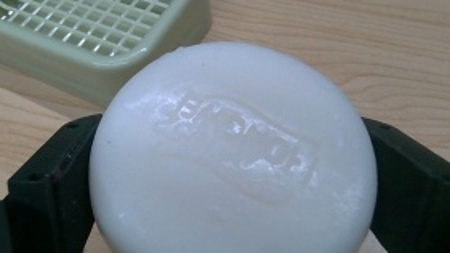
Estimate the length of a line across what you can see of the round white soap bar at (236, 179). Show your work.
True span ≈ 6.2 cm
Opposite edges: (90, 179), (375, 179)
Apparent span = 375 − 90 = 285 px
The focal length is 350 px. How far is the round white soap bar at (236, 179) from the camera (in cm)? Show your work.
Depth = focal length × true span ÷ apparent span = 350 × 6.2 ÷ 285 = 7.6 cm
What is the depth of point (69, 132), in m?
0.09
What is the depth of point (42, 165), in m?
0.07
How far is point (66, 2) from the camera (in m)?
0.19
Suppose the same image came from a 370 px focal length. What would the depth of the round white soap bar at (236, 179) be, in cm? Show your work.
Depth = focal length × true span ÷ apparent span = 370 × 6.2 ÷ 285 = 8.0 cm
